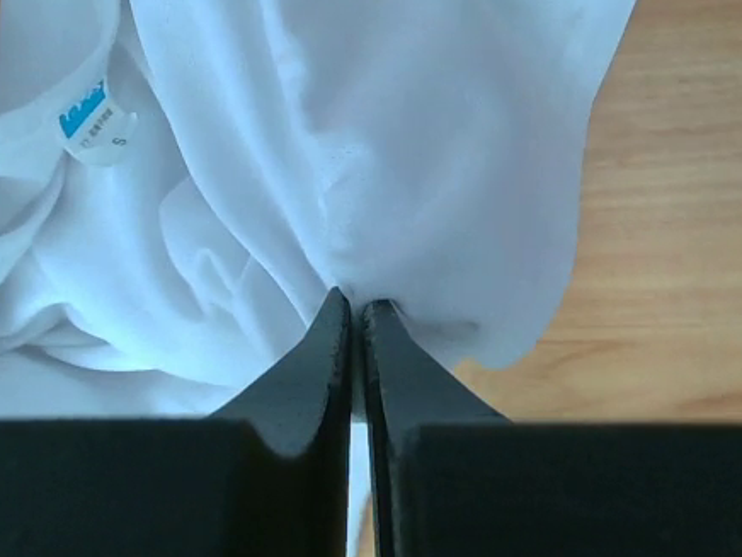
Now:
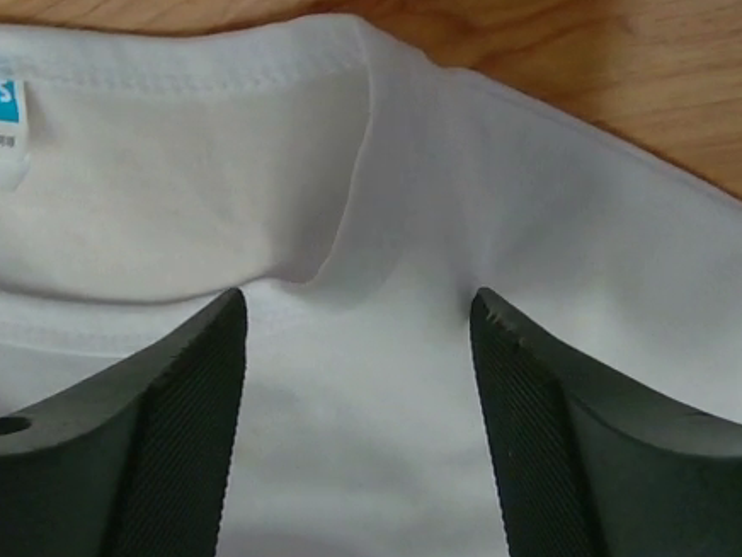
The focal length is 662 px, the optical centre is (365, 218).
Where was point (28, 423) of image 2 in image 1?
on the gripper
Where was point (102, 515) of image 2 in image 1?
on the gripper
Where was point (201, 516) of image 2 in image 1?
on the gripper
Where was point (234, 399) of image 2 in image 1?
on the gripper
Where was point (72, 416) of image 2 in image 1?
on the gripper
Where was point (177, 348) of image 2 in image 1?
on the gripper
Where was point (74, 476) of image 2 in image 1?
on the gripper
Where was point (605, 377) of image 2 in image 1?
on the gripper
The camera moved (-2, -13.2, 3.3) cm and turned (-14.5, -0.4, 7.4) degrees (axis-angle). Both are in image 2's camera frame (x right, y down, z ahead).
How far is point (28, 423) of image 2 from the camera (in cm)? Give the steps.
Same point in image 1: it moves with the camera, so can't triangulate
Estimated depth ≈ 7.8 cm
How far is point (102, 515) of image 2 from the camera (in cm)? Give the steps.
Same point in image 1: it moves with the camera, so can't triangulate
Estimated depth ≈ 7.0 cm
